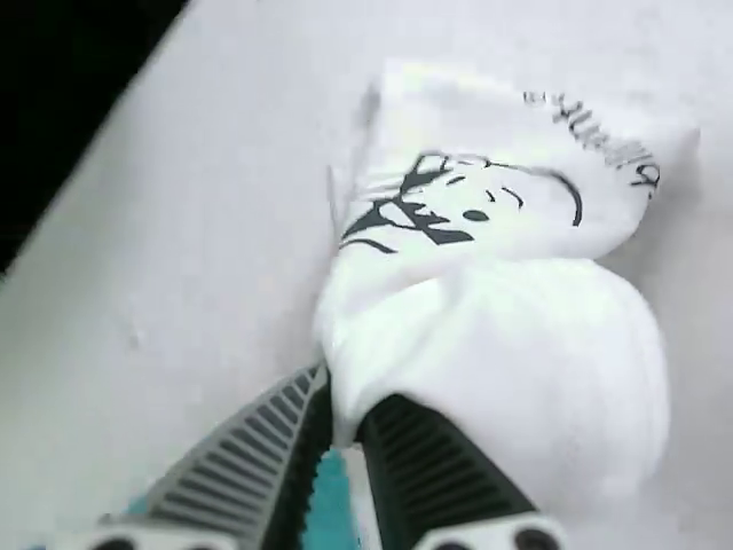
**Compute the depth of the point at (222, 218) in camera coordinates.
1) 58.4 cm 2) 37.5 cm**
2)

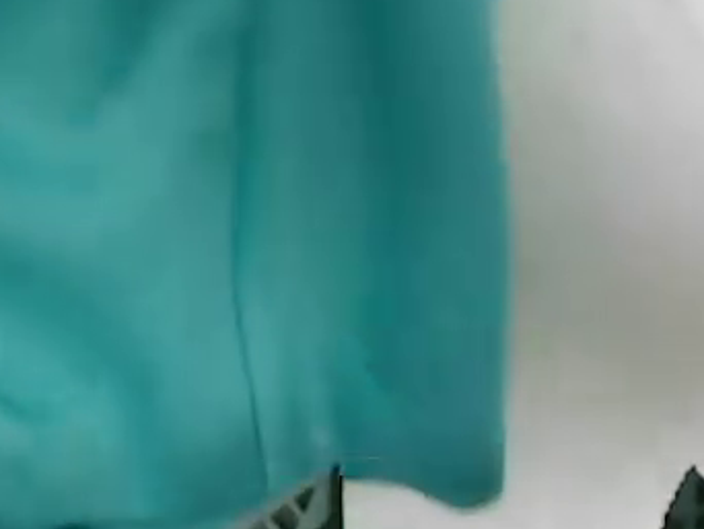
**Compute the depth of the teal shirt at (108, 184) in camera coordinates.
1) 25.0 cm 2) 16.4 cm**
2)

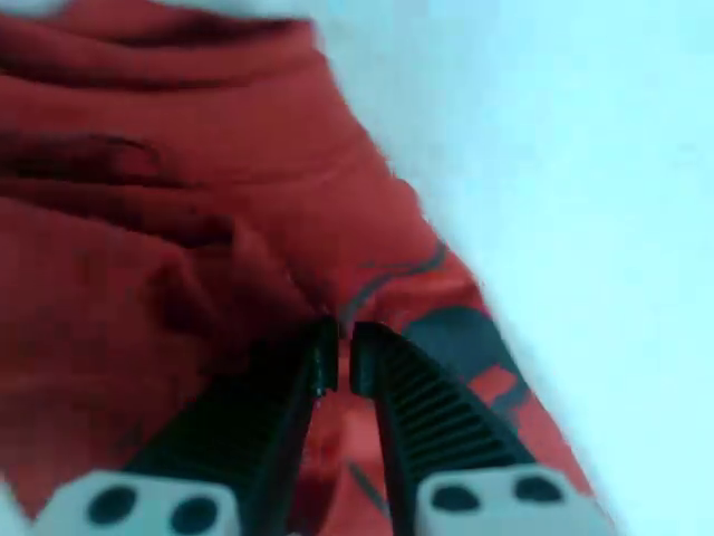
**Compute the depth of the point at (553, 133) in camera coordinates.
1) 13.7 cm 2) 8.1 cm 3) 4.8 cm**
1)

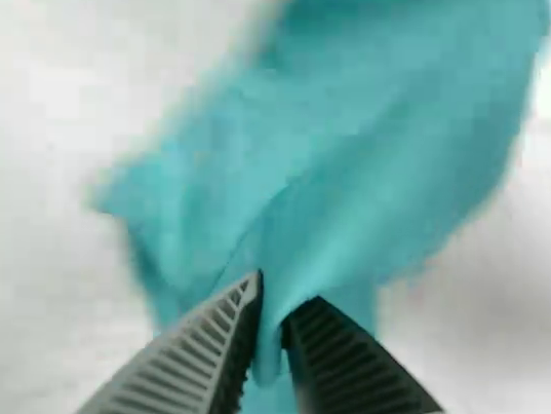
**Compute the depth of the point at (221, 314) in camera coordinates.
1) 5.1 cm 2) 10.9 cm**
2)

